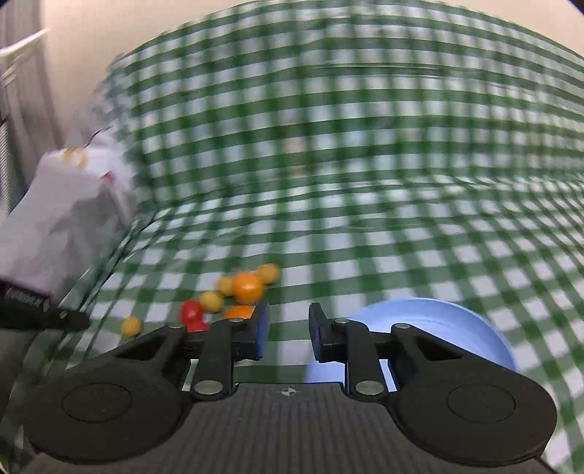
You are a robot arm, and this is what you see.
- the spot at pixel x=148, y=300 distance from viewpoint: 0.34 m
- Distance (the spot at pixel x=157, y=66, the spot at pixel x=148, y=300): 0.50 m
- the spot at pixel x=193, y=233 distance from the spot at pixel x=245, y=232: 0.10 m
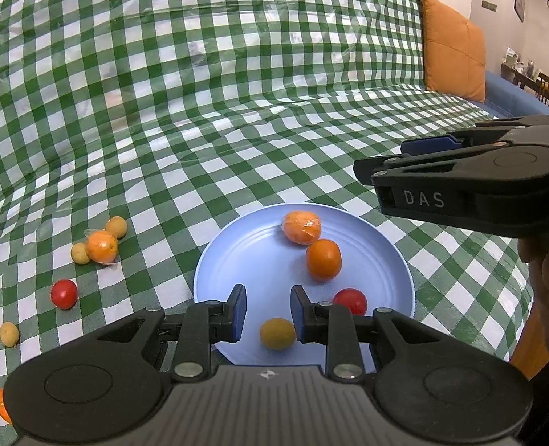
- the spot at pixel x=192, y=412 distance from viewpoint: 0.04 m
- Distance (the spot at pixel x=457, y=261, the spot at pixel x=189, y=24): 0.61 m
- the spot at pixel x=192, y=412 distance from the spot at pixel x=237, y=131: 0.46 m
